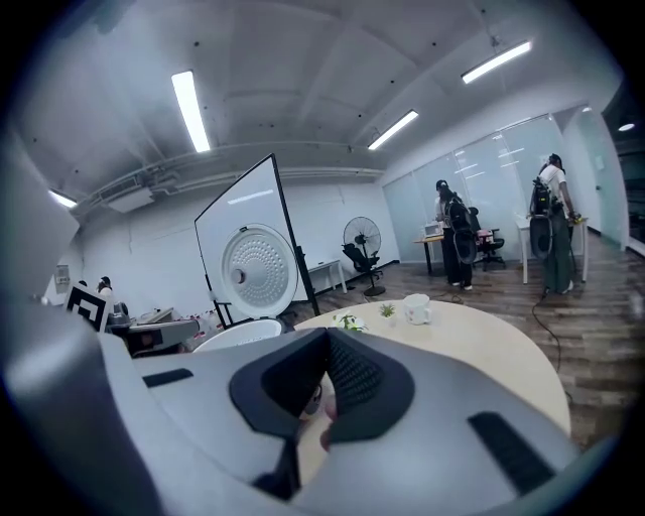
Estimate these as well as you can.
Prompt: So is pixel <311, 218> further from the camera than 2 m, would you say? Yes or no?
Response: Yes.

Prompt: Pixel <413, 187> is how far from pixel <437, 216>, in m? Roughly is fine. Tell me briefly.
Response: Best guess: 1.9 m.

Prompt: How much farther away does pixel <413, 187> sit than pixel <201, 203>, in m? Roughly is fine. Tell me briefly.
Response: About 0.9 m further away.

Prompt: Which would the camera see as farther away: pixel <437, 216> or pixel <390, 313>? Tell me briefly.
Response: Probably pixel <437, 216>.

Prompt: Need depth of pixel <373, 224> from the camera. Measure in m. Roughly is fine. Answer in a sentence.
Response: Pixel <373, 224> sits about 2.6 m away.

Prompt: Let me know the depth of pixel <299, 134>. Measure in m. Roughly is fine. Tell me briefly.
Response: Roughly 3.0 m from the viewpoint.

